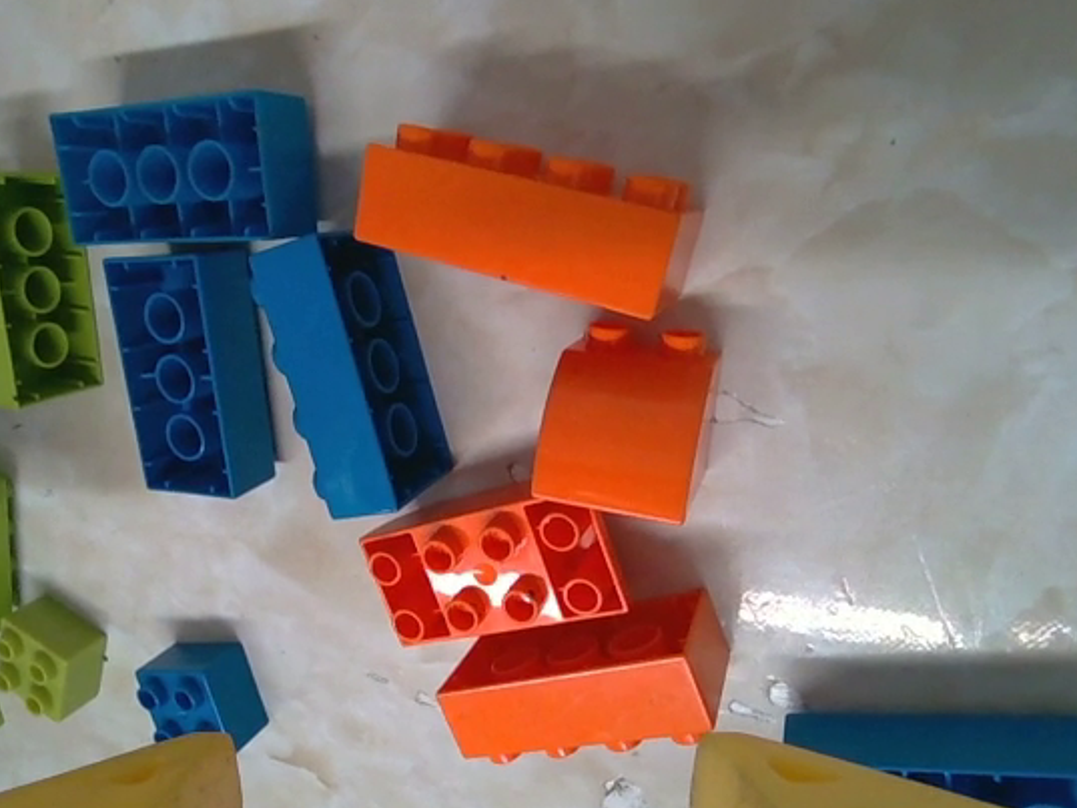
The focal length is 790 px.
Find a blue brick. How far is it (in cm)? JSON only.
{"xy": [217, 165], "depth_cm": 18.5}
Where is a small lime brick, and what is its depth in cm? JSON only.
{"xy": [49, 646], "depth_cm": 27.5}
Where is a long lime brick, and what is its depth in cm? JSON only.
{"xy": [13, 259], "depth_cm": 21.8}
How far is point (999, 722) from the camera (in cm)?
16.9
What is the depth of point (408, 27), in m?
0.175
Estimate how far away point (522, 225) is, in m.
0.147
